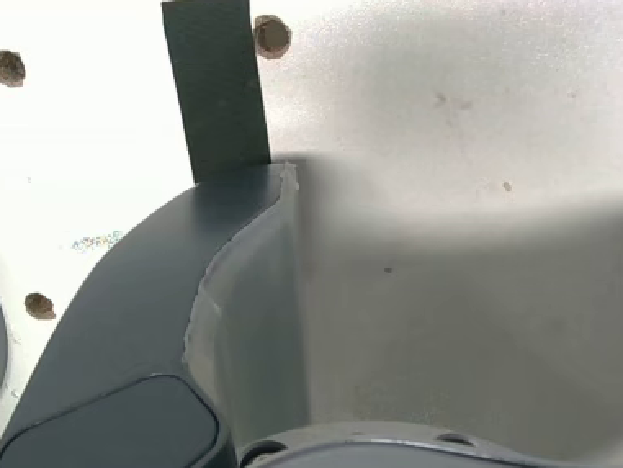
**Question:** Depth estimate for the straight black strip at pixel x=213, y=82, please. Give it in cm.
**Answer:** It's about 14.7 centimeters away.

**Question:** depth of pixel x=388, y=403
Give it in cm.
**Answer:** About 18.1 centimeters.

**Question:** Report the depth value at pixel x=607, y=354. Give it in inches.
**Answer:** About 6.6 inches.

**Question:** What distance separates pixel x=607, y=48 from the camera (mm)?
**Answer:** Depth: 136 millimeters.

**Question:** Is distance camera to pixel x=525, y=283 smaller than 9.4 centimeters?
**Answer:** no

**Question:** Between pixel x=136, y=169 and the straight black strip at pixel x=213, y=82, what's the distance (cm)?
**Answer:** Close to 3.0 centimeters.

